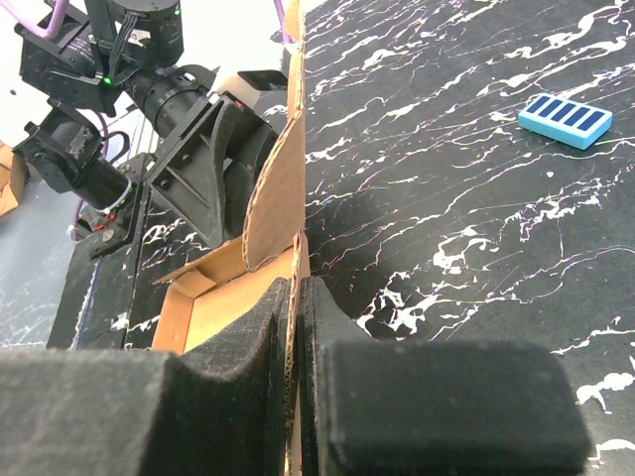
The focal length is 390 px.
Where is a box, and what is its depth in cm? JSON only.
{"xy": [219, 287], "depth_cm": 35.8}
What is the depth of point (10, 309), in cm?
54.2
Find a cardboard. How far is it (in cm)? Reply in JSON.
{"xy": [12, 166], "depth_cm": 77.3}
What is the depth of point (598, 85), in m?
0.316
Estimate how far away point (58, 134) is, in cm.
46.0
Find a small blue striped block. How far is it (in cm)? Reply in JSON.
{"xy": [571, 123], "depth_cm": 29.0}
